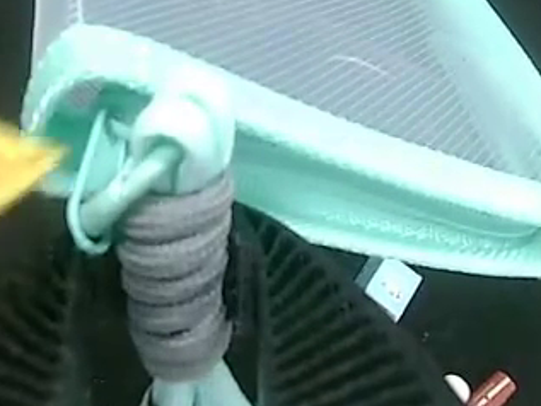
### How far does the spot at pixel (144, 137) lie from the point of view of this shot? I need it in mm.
It's 109mm away.

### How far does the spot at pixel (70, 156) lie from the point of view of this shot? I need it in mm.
It's 123mm away.

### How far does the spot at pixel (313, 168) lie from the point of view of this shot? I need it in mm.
It's 149mm away.

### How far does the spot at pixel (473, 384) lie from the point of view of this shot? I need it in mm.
It's 304mm away.

